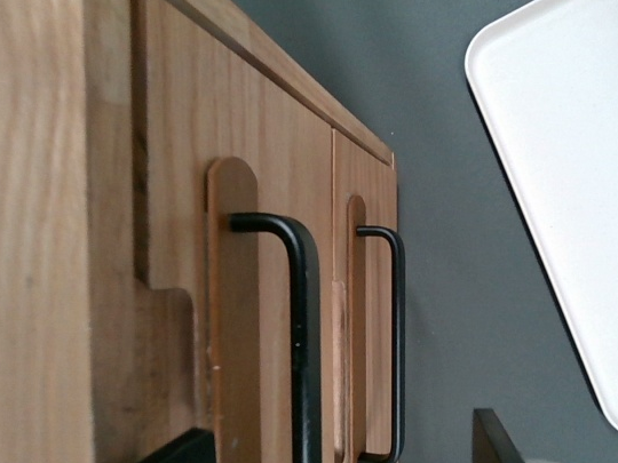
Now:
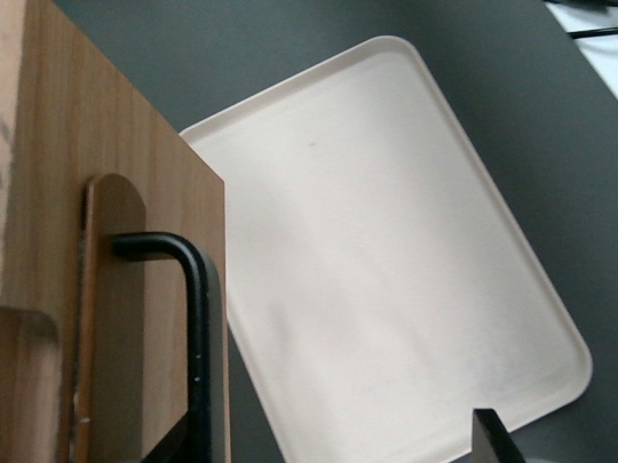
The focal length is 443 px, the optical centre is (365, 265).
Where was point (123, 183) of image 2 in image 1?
moved
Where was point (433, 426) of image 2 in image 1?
out of view
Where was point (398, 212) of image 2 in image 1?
out of view
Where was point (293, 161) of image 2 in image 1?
[615, 62]
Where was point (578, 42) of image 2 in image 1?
out of view
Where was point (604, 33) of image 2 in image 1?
out of view
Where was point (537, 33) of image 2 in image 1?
out of view
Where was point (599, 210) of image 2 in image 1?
out of view
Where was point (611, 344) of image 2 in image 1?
out of view
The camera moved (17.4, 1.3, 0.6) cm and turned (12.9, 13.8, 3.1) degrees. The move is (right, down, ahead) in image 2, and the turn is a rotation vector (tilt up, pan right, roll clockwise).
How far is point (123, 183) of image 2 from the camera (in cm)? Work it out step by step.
Same point in image 1: it moved, so can't triangulate
Depth ≈ 15.9 cm
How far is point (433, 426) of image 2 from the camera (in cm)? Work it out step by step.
Same point in image 1: out of view, so can't triangulate
Depth ≈ 37.2 cm
